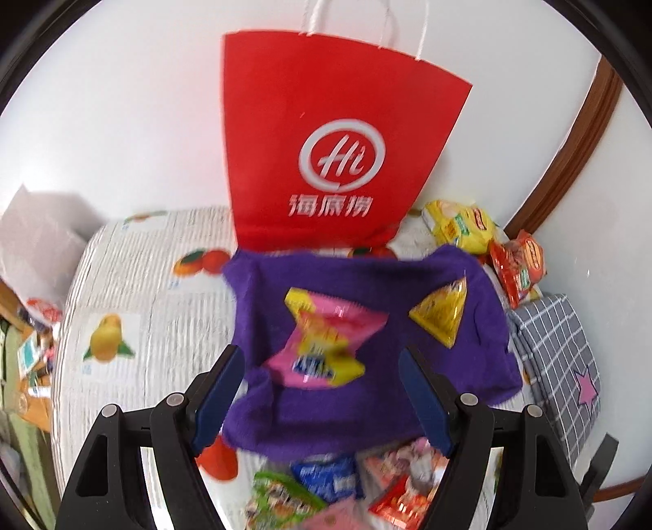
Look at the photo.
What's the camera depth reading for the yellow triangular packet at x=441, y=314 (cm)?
28.6 cm.

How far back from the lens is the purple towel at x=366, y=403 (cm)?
23.6 cm.

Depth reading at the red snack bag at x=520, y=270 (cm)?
34.1 cm.

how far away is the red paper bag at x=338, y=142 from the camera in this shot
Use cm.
20.3 cm.

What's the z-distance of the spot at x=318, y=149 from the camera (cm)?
20.7 cm.

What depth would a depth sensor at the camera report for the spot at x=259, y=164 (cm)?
21.1 cm.

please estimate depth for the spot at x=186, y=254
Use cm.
31.0 cm.

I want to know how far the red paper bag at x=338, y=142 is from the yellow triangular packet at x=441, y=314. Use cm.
22.9 cm.

